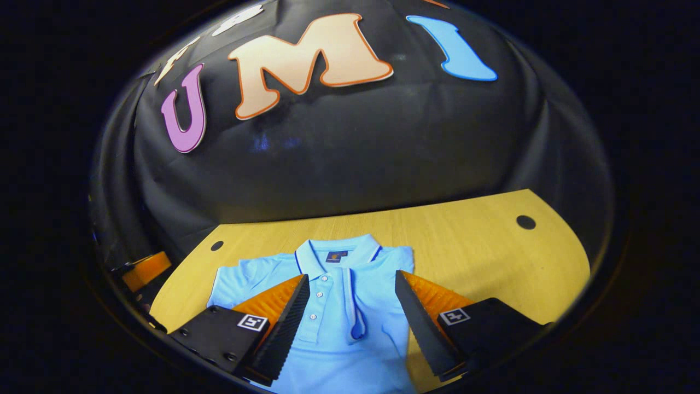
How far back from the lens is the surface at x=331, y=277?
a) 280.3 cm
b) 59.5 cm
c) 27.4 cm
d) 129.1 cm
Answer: c) 27.4 cm
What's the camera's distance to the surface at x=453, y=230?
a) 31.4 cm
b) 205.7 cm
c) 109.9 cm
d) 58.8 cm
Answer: a) 31.4 cm
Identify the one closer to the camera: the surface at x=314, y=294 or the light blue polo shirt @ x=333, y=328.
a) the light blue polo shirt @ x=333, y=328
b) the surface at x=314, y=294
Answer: a) the light blue polo shirt @ x=333, y=328
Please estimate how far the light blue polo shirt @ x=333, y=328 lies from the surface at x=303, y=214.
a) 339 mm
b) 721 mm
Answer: a) 339 mm
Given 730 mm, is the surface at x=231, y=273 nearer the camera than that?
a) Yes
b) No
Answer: a) Yes
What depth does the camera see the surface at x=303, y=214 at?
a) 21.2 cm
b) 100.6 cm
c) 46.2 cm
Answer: c) 46.2 cm
